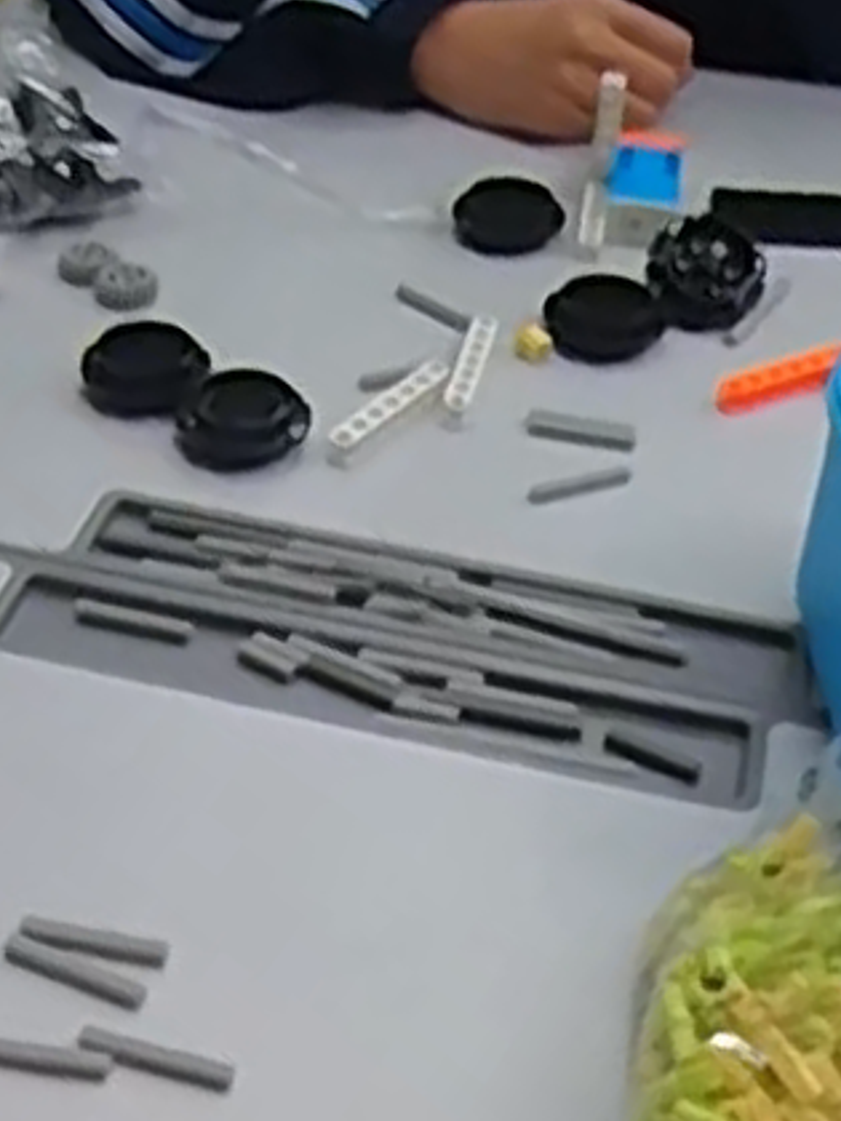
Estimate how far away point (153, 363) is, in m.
0.657
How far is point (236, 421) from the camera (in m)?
0.642
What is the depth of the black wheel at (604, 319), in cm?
70.7
